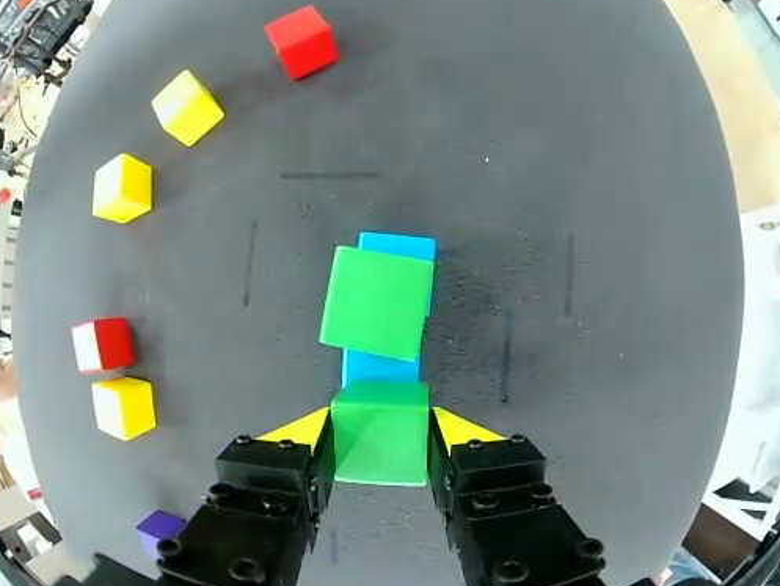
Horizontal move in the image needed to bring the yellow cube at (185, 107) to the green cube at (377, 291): right.
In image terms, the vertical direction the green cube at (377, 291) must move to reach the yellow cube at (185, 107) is up.
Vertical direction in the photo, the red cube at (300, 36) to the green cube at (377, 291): down.
